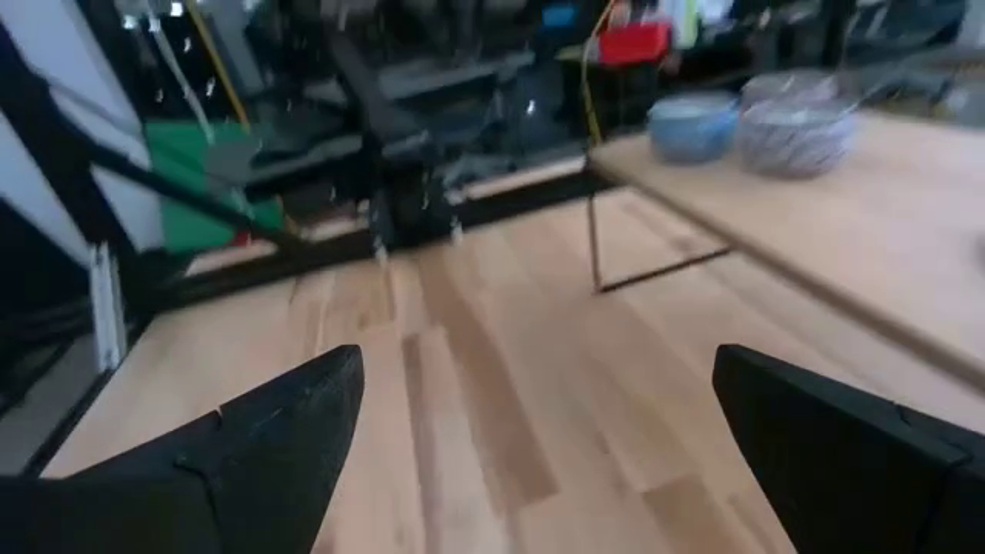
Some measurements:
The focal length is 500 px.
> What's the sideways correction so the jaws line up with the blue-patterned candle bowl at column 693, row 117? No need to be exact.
The left-right offset of the blue-patterned candle bowl at column 693, row 117 with respect to the end effector is 0.12 meters right.
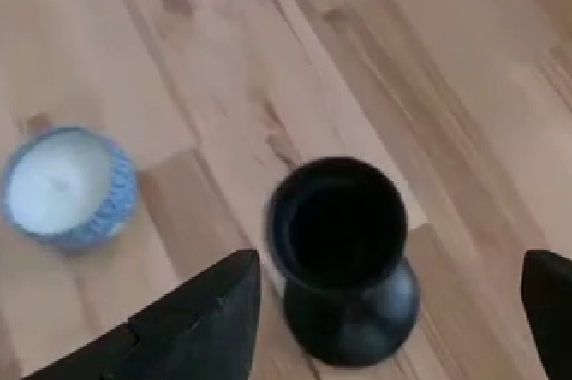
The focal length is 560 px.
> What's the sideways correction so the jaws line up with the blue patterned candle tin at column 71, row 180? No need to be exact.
The left-right offset of the blue patterned candle tin at column 71, row 180 with respect to the end effector is 0.15 meters left.
